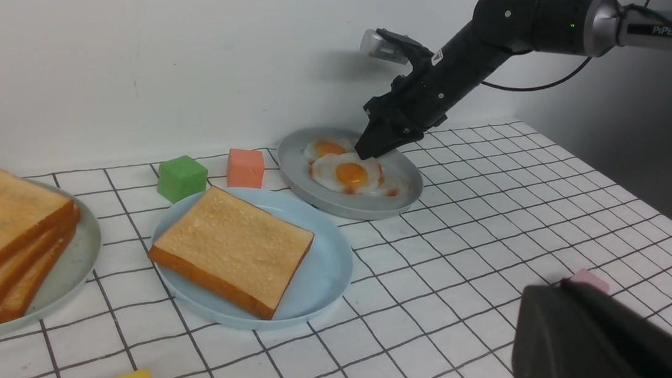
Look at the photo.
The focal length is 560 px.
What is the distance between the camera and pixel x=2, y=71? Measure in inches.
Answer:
19.9
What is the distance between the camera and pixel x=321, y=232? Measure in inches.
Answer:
23.4
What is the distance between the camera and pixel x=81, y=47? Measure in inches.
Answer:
20.9
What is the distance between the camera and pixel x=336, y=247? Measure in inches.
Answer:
22.8
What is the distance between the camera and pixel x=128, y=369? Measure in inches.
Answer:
16.8
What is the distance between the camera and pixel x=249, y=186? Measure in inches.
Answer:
24.7
